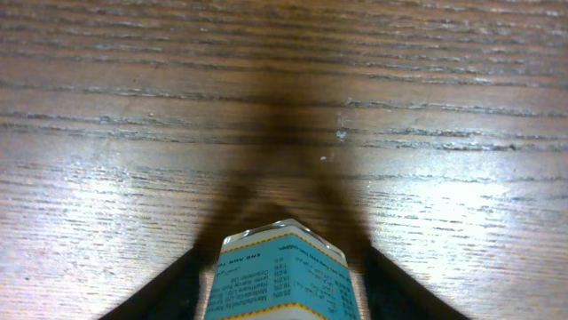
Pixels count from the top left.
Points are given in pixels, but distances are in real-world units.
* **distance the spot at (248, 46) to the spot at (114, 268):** 88 mm.
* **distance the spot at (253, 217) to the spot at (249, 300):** 29 mm.
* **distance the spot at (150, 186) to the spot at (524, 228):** 117 mm.
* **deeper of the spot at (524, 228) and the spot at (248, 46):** The spot at (524, 228).
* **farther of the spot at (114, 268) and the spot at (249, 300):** The spot at (114, 268).
